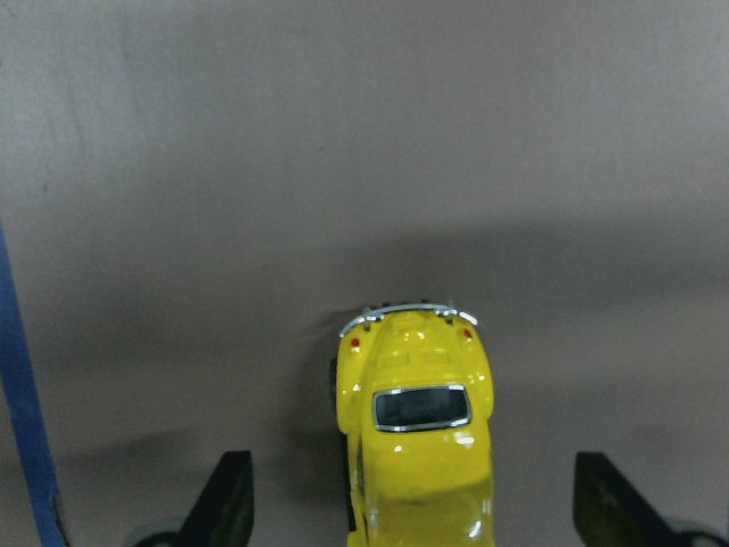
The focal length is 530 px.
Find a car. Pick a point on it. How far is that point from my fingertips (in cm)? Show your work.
Where the fingertips would meet: pixel (408, 465), depth ~ 16.0 cm
Car: pixel (411, 370), depth ~ 14.8 cm
Ahead = object depth - fingertip depth = 14.8 - 16.0 = -1.2 cm
Right of the fingertips ~ 0.0 cm
Down from the fingertips ~ -3.1 cm
Distance = sqrt(ahead**2 + right**2 + down**2) = sqrt((-1.2)**2 + 0.0**2 + (-3.1)**2) = 3.3 cm
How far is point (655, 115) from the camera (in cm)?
16.2
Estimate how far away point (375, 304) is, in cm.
16.9
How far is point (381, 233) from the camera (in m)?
0.165
